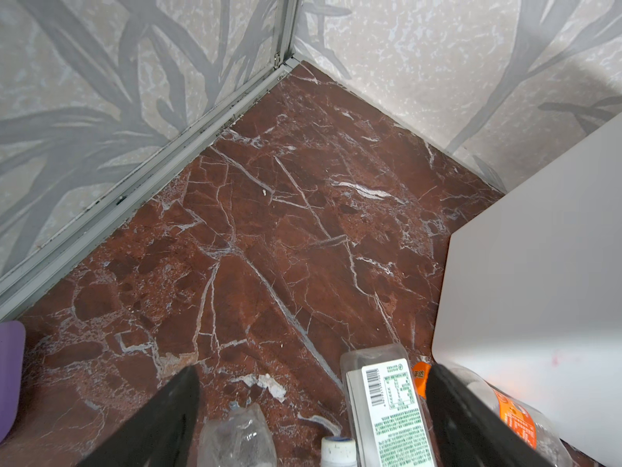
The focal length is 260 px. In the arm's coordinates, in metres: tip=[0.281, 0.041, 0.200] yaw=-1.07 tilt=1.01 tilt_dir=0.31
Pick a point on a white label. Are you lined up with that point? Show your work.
White label: pixel (404, 448)
Where the gripper would land if lowered straight down: (253, 389)
Error right in the picture ≈ 0.133 m
Error up in the picture ≈ -0.044 m
Picture right, in the arm's axes = (cos(yaw), sin(yaw)) = (cos(-1.07), sin(-1.07)) = (0.480, -0.877)
Picture up, in the arm's axes = (-sin(yaw), cos(yaw)) = (0.877, 0.480)
Move = error right × picture right + error up × picture up = 0.133 × (0.480, -0.877) + (-0.044) × (0.877, 0.480) = (0.025, -0.138) m
New position = tip + move = (0.281, 0.041) + (0.025, -0.138) = (0.306, -0.097) m
Length of the move = √(0.025² + (-0.138)²) = 0.140 m
Lined up (within 0.02 m)? 0.140 ≥ 0.02, so no
